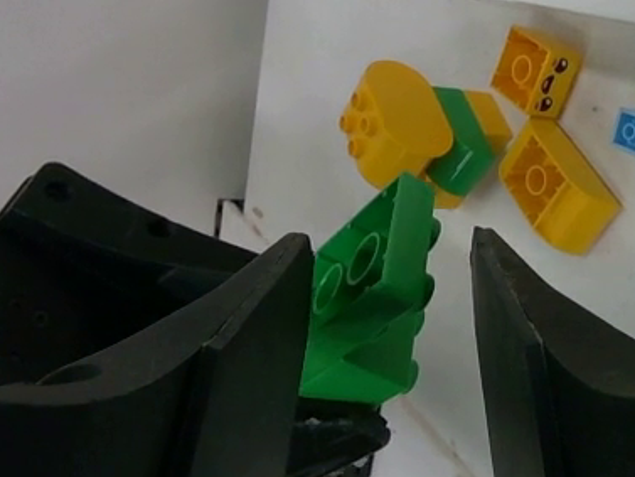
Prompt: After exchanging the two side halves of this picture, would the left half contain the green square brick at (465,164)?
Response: yes

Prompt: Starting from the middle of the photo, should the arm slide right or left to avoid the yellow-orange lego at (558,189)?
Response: left

